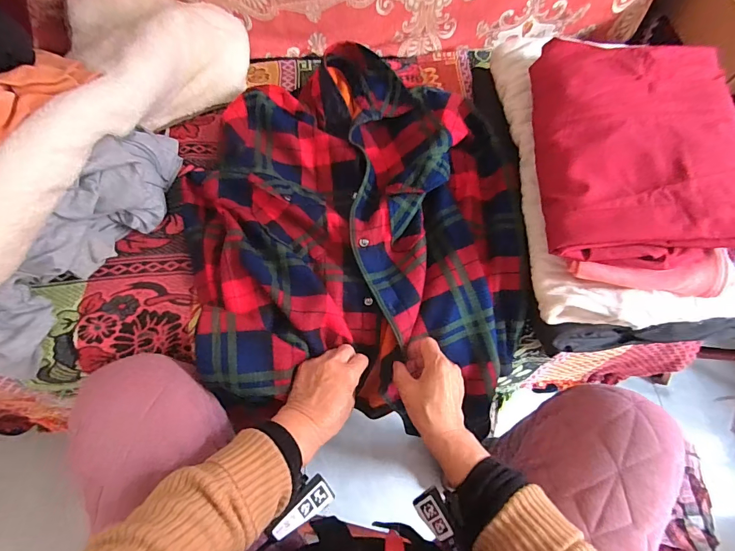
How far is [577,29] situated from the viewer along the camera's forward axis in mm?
720

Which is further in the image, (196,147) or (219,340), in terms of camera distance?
(196,147)

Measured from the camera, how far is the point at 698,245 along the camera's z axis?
1.508ft

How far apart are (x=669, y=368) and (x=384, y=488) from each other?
0.56 meters

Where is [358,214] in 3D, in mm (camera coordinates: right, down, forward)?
(-13, -85, 542)

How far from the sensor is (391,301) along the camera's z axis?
19.44 inches

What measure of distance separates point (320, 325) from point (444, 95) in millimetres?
393

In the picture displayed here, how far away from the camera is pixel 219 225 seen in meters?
0.51

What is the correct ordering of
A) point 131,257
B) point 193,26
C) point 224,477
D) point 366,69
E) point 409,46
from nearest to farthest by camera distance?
point 224,477 < point 131,257 < point 193,26 < point 366,69 < point 409,46

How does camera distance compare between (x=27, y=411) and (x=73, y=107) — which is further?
(x=27, y=411)

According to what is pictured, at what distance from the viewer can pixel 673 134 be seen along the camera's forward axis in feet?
1.54

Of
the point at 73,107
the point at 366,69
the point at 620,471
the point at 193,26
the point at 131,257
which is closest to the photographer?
the point at 620,471

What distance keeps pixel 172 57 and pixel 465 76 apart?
0.49 m

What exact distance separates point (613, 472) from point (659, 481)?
0.04m

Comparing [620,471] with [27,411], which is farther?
[27,411]

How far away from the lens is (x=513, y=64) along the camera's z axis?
0.62m

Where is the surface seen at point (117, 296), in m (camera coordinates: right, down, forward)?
(-0.323, 0.028, 0.504)

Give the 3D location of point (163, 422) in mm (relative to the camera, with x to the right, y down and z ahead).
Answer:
(-200, 144, 382)

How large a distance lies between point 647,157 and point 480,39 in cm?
41.8

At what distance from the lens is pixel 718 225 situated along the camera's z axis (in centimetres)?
41.7

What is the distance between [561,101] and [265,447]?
0.55 meters

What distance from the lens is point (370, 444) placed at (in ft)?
2.71

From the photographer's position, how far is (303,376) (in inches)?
17.73
